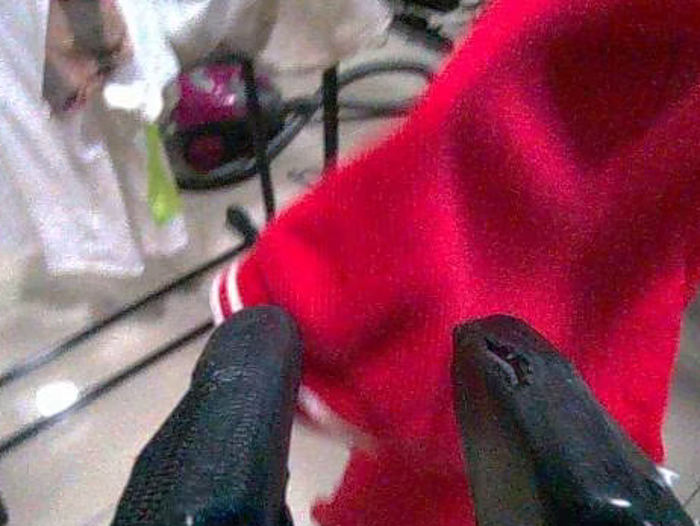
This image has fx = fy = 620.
**Question:** How far back from the lens is the surface at column 484, row 493? I need it in inches.
**Answer:** 3.1 inches.

**Question:** Say the depth of the surface at column 185, row 56. I need it in inches.
**Answer:** 31.8 inches.

**Question:** Estimate the depth separation of the surface at column 237, row 235 relative to the surface at column 123, row 237. I need it in inches.
**Answer:** 16.1 inches.

**Question:** Looking at this photo, would you say the surface at column 229, row 440 is nearer to the camera than the surface at column 25, row 131?
**Answer:** Yes.

**Question:** At what distance from the camera does the surface at column 697, row 493 appear? I need it in inches.
**Answer:** 34.7 inches.

